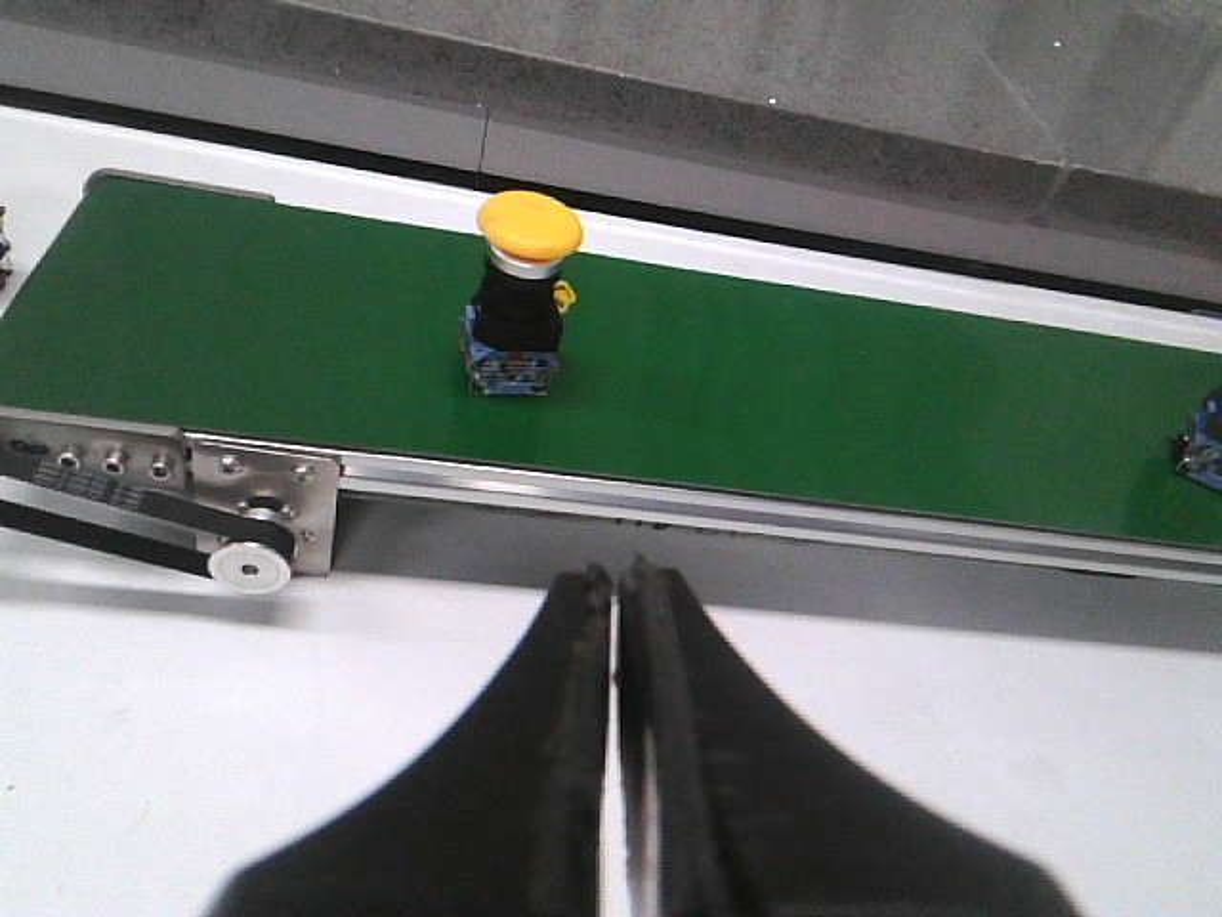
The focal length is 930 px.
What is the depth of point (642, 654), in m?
0.100
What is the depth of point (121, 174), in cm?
41.9
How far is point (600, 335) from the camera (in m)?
0.413
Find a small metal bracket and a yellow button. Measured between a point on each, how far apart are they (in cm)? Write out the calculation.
Small metal bracket: at (270, 482), depth ~ 33.6 cm
Yellow button: at (527, 224), depth ~ 33.1 cm
Difference in the image plane ~ 13.0 cm
Depth difference = 33.6 - 33.1 = 0.5 cm
Straight-line distance = sqrt(difference in the image plane**2 + depth difference**2) = sqrt(13.0**2 + 0.5**2) = 13.0 cm
